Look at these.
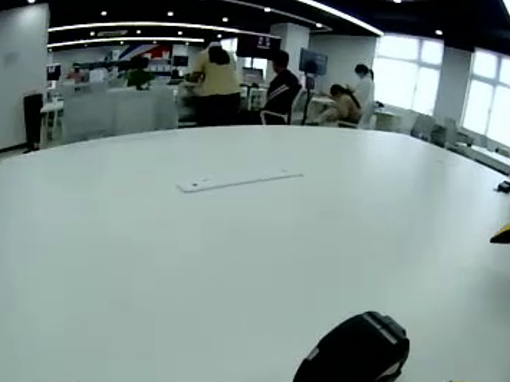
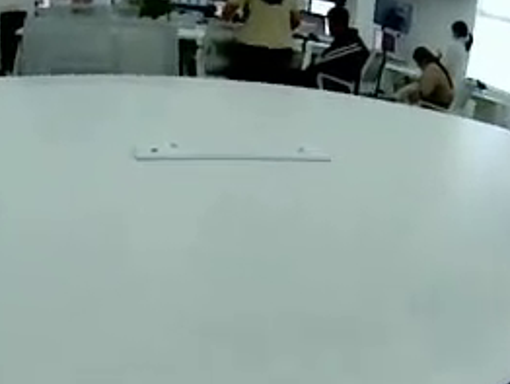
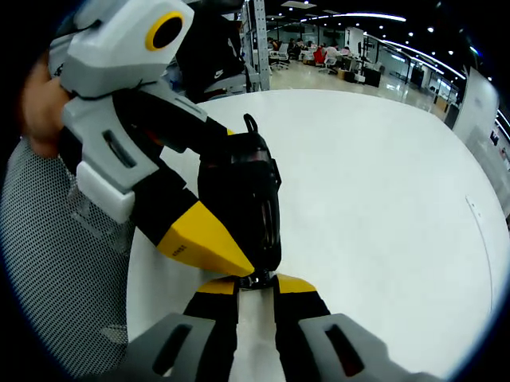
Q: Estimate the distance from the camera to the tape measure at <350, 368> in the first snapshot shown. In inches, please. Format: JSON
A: {"value_in": 6.1}
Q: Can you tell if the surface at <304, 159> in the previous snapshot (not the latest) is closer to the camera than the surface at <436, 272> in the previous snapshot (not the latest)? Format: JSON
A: {"value": false}
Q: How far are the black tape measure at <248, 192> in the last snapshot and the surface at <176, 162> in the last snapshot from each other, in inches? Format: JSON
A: {"value_in": 7.6}
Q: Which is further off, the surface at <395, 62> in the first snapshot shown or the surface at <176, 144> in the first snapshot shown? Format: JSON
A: {"value": "surface at <395, 62> in the first snapshot shown"}
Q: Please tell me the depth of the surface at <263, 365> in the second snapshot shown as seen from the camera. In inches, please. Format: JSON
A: {"value_in": 9.4}
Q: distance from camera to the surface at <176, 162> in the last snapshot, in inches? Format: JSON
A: {"value_in": 9.0}
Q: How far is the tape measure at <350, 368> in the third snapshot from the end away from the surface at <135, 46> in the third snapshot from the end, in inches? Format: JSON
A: {"value_in": 292.0}
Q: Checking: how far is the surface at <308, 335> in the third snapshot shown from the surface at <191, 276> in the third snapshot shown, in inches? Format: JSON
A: {"value_in": 4.5}
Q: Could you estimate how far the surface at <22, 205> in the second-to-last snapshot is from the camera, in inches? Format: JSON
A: {"value_in": 13.6}
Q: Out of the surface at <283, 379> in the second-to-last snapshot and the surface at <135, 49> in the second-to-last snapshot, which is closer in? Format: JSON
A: {"value": "surface at <283, 379> in the second-to-last snapshot"}
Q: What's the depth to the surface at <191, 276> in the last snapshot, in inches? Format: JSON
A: {"value_in": 5.0}
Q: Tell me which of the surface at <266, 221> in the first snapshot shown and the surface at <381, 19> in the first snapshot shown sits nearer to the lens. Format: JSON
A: {"value": "surface at <266, 221> in the first snapshot shown"}
